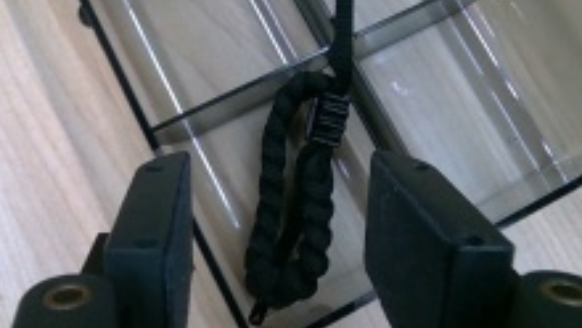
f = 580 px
(1) Depth reading at point 220,165 in inches? Number only.
Solution: 7.0
(2) Taking depth into account, what's the distance between point 578,260 and point 220,165 in inches? Number only.
Solution: 4.7
(3) Taking depth into account, what's the distance between point 324,183 and point 43,167 in inches? Number only.
Solution: 3.3
(4) i need the depth for point 300,281
Report lengths in inches. Number only.
Solution: 6.3
(5) Determine the distance from point 205,247 to point 59,202. Report lengths in inches. Number only.
Solution: 1.8
(6) Say the depth of point 324,183. Report lengths in inches. Number only.
Solution: 6.6
(7) camera to point 578,260 distance pls
Report lengths in inches. Number only.
Solution: 7.6
